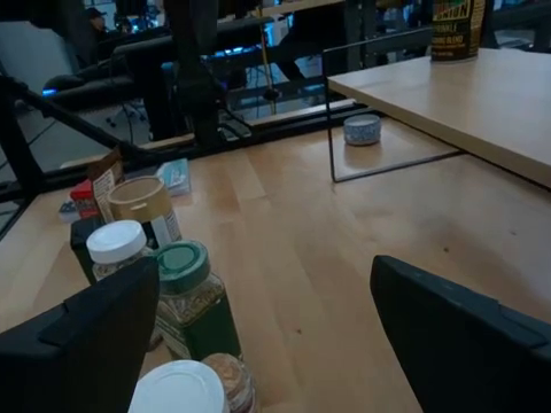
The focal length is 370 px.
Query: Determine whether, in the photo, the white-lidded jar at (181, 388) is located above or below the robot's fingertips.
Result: below
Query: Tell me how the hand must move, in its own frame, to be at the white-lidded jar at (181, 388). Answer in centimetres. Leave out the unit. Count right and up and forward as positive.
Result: -3.0, -7.3, 2.6
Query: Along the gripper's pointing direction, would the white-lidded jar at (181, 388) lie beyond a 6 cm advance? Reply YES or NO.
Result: NO
